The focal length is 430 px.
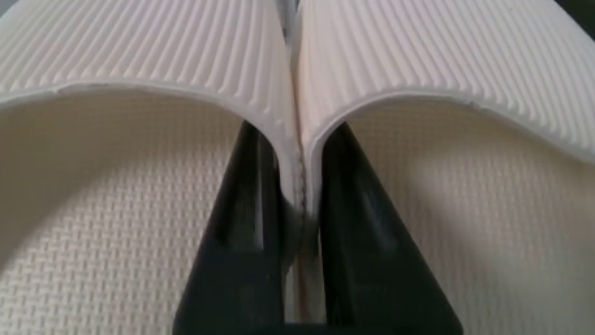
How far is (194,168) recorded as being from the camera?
176 millimetres

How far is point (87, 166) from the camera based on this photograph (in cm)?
16.8

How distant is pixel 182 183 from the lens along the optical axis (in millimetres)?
174

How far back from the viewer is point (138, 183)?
0.17 m

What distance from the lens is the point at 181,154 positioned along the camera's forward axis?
177 millimetres
